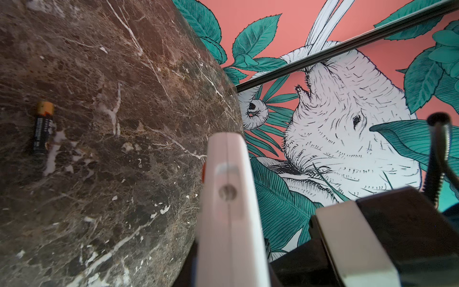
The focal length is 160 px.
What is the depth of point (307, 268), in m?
0.125
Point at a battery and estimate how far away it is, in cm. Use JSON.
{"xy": [45, 109], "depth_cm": 13.8}
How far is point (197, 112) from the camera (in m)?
0.404
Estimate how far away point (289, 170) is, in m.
0.755
